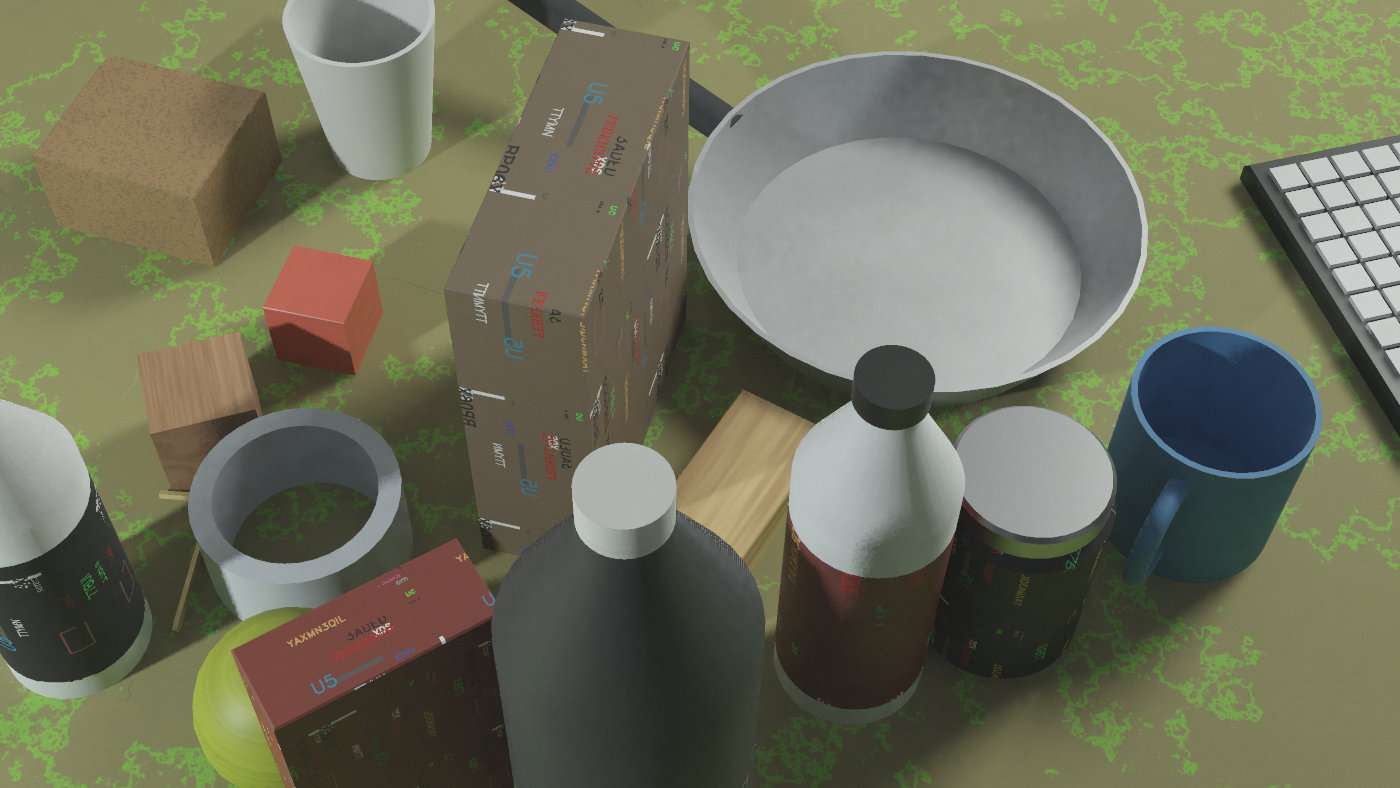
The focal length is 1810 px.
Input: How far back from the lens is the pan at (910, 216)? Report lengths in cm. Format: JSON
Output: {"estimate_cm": 99.7}
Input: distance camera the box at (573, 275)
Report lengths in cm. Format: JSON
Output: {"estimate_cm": 71.9}
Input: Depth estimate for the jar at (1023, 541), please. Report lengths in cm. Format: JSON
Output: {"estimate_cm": 73.9}
